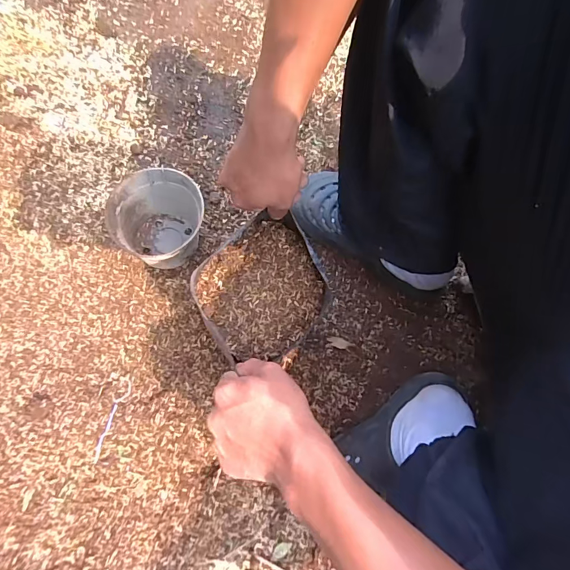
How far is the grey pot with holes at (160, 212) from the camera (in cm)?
55.8
